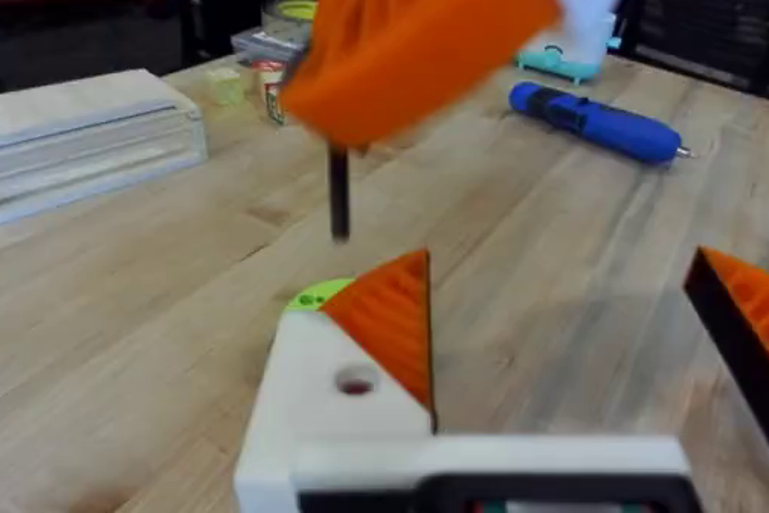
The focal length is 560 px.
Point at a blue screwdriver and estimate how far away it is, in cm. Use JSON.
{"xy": [620, 130], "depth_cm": 61.5}
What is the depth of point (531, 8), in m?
0.09
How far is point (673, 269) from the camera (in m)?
0.47
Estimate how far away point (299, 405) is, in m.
0.11
